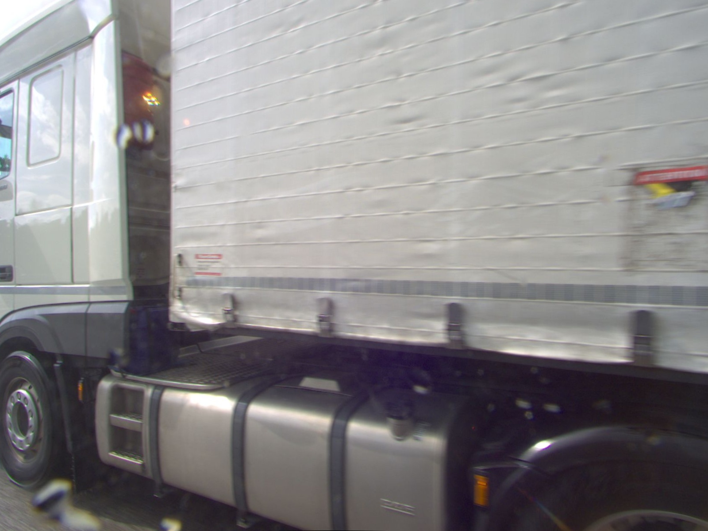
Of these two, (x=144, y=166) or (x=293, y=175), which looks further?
(x=144, y=166)

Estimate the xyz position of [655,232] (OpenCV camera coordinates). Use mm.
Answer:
(791, -84, 1197)

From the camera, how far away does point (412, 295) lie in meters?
1.53

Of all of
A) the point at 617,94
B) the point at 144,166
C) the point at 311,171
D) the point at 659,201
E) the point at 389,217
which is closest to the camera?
the point at 659,201

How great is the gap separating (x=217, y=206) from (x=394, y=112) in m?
1.01

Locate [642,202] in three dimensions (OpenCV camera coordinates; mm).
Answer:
(767, -162, 1212)

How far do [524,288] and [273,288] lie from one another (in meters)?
1.04

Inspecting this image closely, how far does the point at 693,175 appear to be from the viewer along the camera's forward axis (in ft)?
4.02

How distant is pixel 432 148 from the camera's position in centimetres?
152

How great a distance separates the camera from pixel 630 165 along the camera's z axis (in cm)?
128

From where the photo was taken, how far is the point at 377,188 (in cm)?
158

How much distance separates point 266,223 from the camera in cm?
198

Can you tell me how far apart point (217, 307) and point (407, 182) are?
1.11 metres

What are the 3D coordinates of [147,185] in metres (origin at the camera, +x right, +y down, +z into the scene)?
(-1.15, -0.43, 2.36)

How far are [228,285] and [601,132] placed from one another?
153cm

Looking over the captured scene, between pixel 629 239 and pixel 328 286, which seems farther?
pixel 328 286

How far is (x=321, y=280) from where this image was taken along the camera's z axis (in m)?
1.80

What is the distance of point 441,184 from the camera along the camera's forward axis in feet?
5.00

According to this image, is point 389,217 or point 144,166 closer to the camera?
point 389,217

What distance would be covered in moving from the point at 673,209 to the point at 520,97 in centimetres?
52

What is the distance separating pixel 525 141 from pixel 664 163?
13.8 inches

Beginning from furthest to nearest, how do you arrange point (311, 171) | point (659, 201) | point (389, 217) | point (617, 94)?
point (311, 171)
point (389, 217)
point (617, 94)
point (659, 201)

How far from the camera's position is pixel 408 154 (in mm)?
1580
